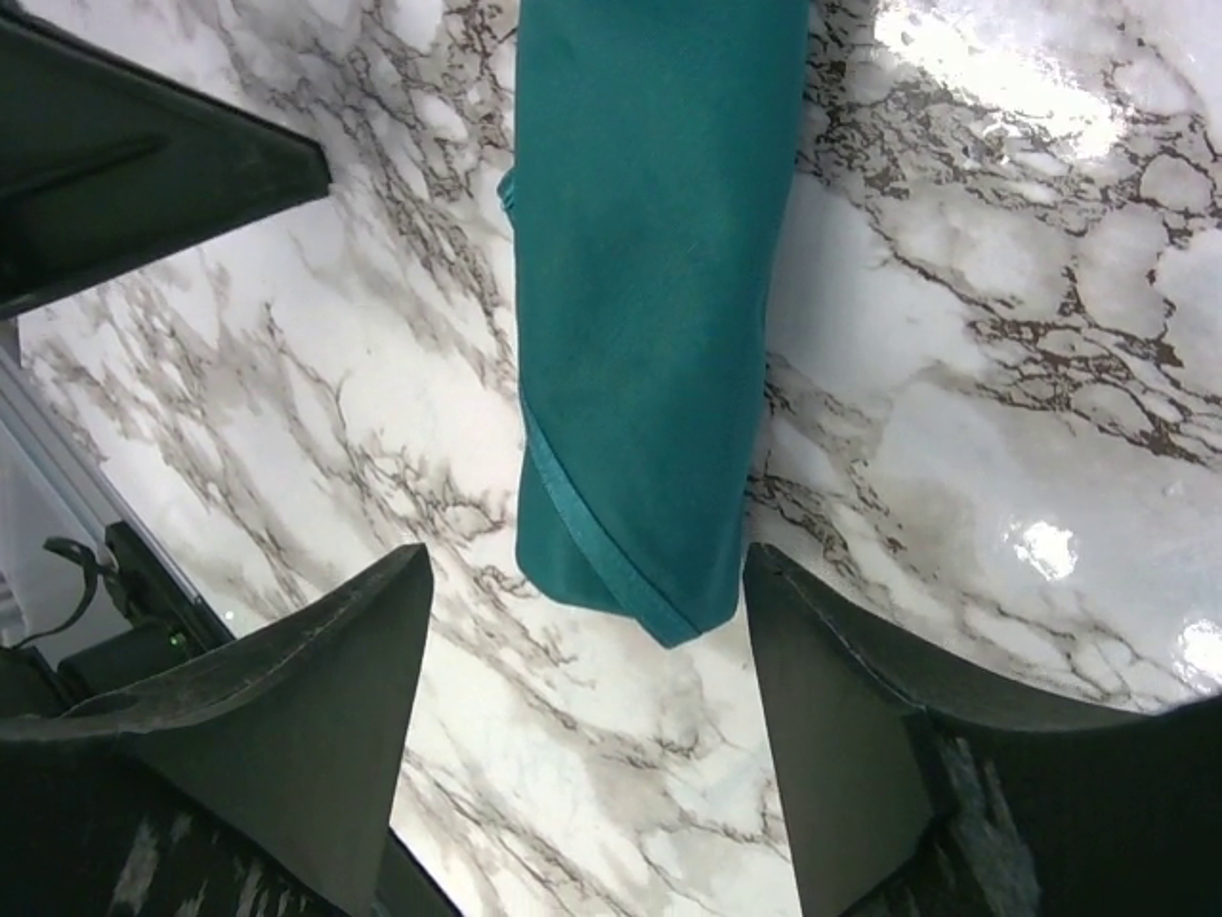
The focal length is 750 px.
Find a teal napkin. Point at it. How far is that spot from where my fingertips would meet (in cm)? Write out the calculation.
Where the fingertips would meet: pixel (585, 561), depth ~ 14.9 cm
Teal napkin: pixel (659, 106), depth ~ 15.0 cm
Ahead = object depth - fingertip depth = 15.0 - 14.9 = 0.1 cm
Right of the fingertips ~ 1.5 cm
Down from the fingertips ~ -9.1 cm
Distance = sqrt(ahead**2 + right**2 + down**2) = sqrt(0.1**2 + 1.5**2 + (-9.1)**2) = 9.2 cm
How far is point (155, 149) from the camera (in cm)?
17.5
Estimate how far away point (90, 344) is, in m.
0.43
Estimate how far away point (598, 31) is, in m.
0.15
